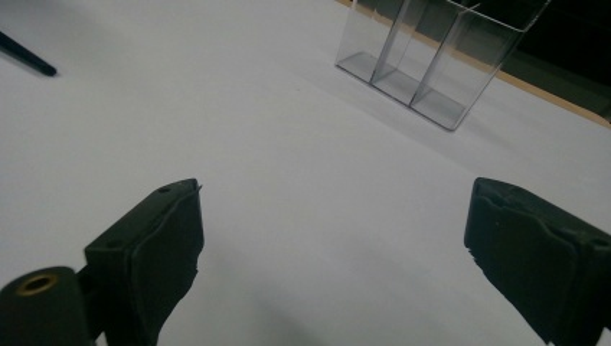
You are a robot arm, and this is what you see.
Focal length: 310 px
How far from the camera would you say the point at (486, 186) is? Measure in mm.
~86mm

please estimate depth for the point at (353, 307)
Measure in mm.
~142mm

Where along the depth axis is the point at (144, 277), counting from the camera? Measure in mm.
~62mm

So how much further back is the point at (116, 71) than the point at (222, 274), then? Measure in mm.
~83mm

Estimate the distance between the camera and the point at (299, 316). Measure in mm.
~134mm

